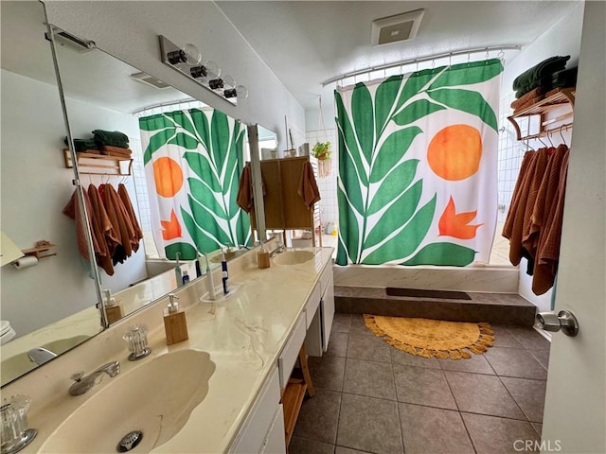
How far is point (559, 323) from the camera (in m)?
0.61
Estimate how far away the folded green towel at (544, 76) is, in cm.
163.8
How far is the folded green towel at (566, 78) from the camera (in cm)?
152.6
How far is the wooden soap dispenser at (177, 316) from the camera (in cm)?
91.6
